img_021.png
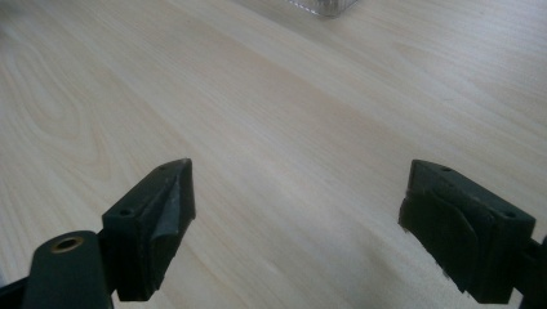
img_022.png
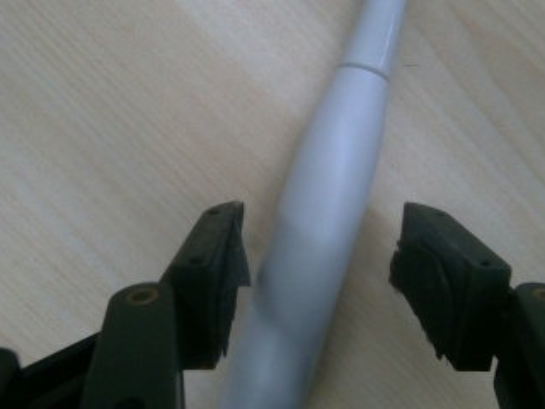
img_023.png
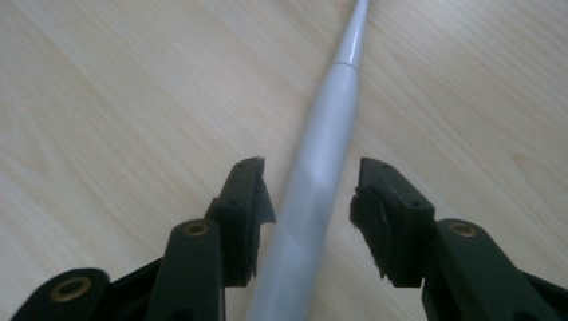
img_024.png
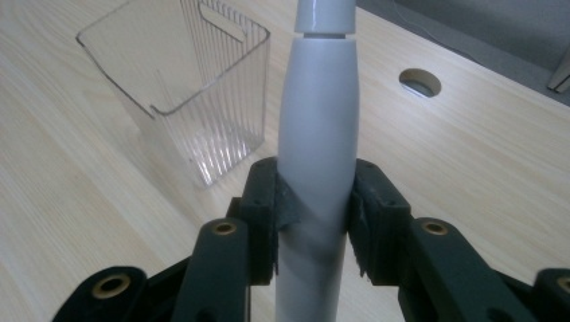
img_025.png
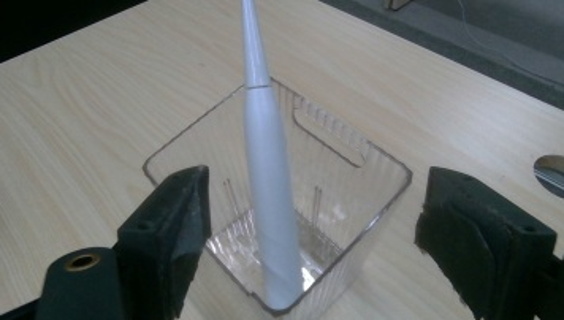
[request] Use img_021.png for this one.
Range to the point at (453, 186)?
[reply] It's about 3.0 inches away.
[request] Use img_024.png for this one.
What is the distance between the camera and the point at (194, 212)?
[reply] The point at (194, 212) sits about 9.8 inches away.
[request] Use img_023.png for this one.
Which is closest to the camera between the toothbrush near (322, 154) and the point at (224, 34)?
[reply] The toothbrush near (322, 154), I think.
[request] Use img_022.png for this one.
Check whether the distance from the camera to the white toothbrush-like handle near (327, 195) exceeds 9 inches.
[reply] no
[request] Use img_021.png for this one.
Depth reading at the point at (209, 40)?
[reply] About 8.4 inches from the camera.
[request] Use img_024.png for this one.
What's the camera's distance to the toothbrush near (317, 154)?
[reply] Depth: 3.3 inches.
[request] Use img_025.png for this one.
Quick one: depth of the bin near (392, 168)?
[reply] Estimated at 6.6 inches.
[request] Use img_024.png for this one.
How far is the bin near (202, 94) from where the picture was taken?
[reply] The depth is 6.8 inches.
